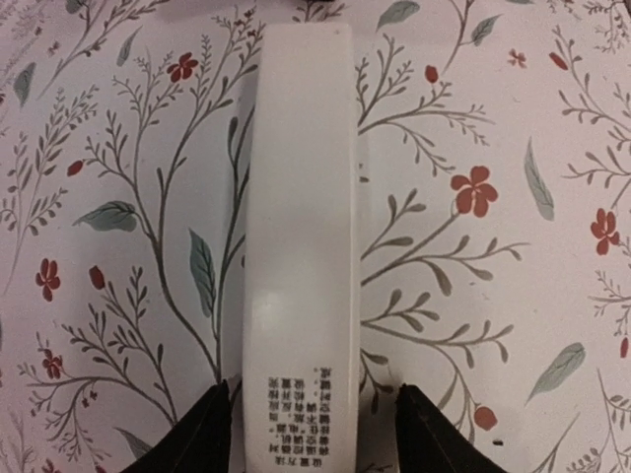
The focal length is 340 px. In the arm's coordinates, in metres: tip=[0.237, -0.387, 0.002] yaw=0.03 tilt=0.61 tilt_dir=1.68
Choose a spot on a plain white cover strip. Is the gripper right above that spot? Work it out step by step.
Plain white cover strip: pixel (301, 317)
Where the gripper would land: (313, 401)
Error right in the picture ≈ -0.001 m
Error up in the picture ≈ 0.028 m
Picture right, in the arm's axes = (cos(yaw), sin(yaw)) = (cos(0.03), sin(0.03)) = (1.000, 0.030)
Picture up, in the arm's axes = (-sin(yaw), cos(yaw)) = (-0.030, 1.000)
Move = error right × picture right + error up × picture up = -0.001 × (1.000, 0.030) + 0.028 × (-0.030, 1.000) = (-0.002, 0.028) m
New position = tip + move = (0.237, -0.387) + (-0.002, 0.028) = (0.235, -0.359) m
Length of the move = √((-0.002)² + 0.028²) = 0.028 m
Lined up (within 0.02 m)? 0.028 ≥ 0.02, so no
